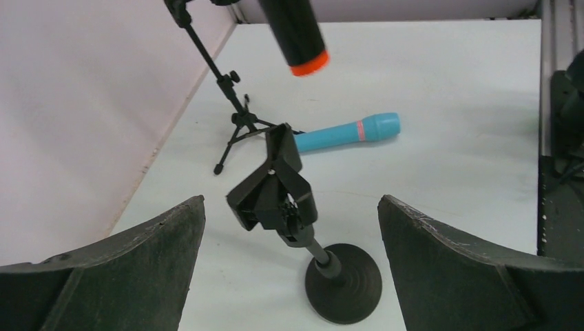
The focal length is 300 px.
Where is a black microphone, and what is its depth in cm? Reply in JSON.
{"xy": [288, 14], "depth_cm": 19.9}
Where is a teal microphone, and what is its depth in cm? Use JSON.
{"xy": [378, 127], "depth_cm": 49.8}
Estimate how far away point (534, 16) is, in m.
0.595
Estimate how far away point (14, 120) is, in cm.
44.9
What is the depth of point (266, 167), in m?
0.184
